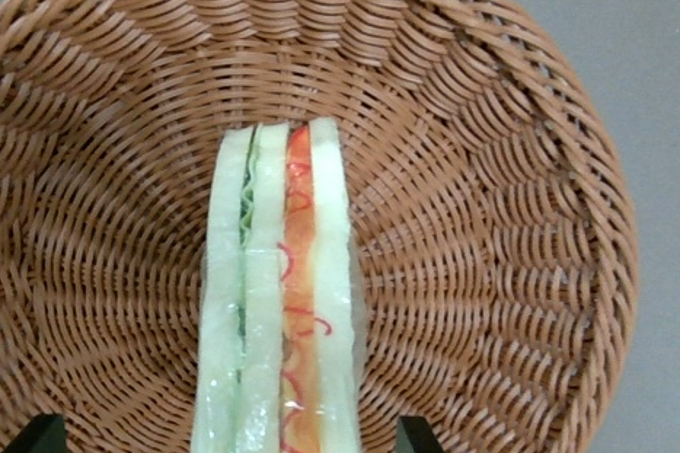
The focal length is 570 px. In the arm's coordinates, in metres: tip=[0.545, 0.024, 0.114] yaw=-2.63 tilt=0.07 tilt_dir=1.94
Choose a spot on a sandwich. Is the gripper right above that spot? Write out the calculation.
Sandwich: pixel (277, 345)
Where the gripper would land: (236, 419)
Gap right in the image ≈ 0.012 m
Gap up in the image ≈ 0.016 m
Image right, in the arm's axes = (cos(yaw), sin(yaw)) = (cos(-2.63), sin(-2.63)) = (-0.872, -0.490)
Image up, in the arm's axes = (-sin(yaw), cos(yaw)) = (0.490, -0.872)
Move = gap right × image right + gap up × image up = 0.012 × (-0.872, -0.490) + 0.016 × (0.490, -0.872) = (-0.003, -0.020) m
Target = tip + move = (0.545, 0.024) + (-0.003, -0.020) = (0.542, 0.004) m
Length of the move = √((-0.003)² + (-0.020)²) = 0.02022 m
Lined up (within 0.02 m)? 0.02022 ≥ 0.02, so no
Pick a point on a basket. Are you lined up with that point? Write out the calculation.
Basket: pixel (26, 222)
Where the gripper would land: (236, 419)
Gap right in the image ≈ -0.102 m
Gap up in the image ≈ 0.040 m
Image right, in the arm's axes = (cos(yaw), sin(yaw)) = (cos(-2.63), sin(-2.63)) = (-0.872, -0.490)
Image up, in the arm's axes = (-sin(yaw), cos(yaw)) = (0.490, -0.872)
Move = gap right × image right + gap up × image up = -0.102 × (-0.872, -0.490) + 0.040 × (0.490, -0.872) = (0.109, 0.015) m
Target = tip + move = (0.545, 0.024) + (0.109, 0.015) = (0.654, 0.039) m
Length of the move = √(0.109² + 0.015²) = 0.110 m
Lined up (within 0.02 m)? 0.110 ≥ 0.02, so no
